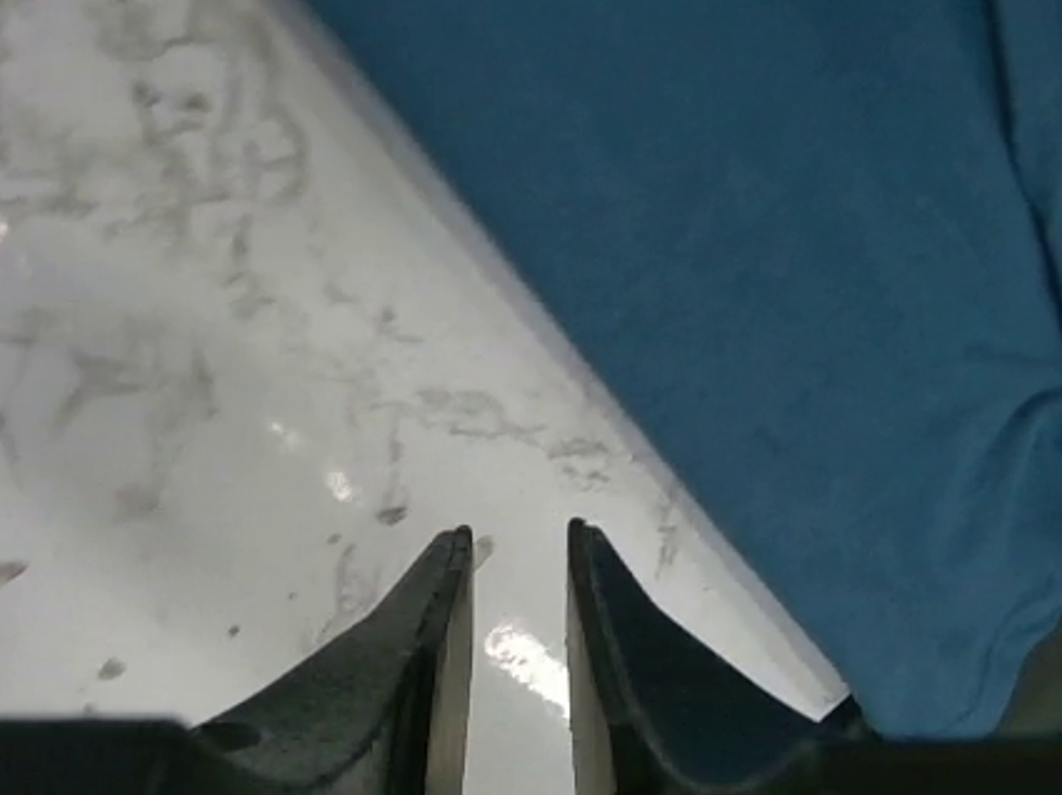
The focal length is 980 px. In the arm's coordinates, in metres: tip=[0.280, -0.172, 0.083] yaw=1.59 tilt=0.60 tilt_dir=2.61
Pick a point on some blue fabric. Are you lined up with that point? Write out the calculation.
Blue fabric: pixel (888, 141)
Spot straight below the gripper: (404, 392)
Gap right in the picture ≈ 0.116 m
Gap up in the picture ≈ 0.050 m
Picture right, in the arm's axes = (cos(yaw), sin(yaw)) = (cos(1.59), sin(1.59)) = (-0.019, 1.000)
Picture up, in the arm's axes = (-sin(yaw), cos(yaw)) = (-1.000, -0.019)
Move = gap right * picture right + gap up * picture up = 0.116 * (-0.019, 1.000) + 0.050 * (-1.000, -0.019) = (-0.052, 0.115) m
Goal = tip + move = (0.280, -0.172) + (-0.052, 0.115) = (0.228, -0.057) m
Length of the move = sqrt((-0.052)^2 + 0.115^2) = 0.126 m
Lined up (within 0.02 m)? 0.126 >= 0.02, so no
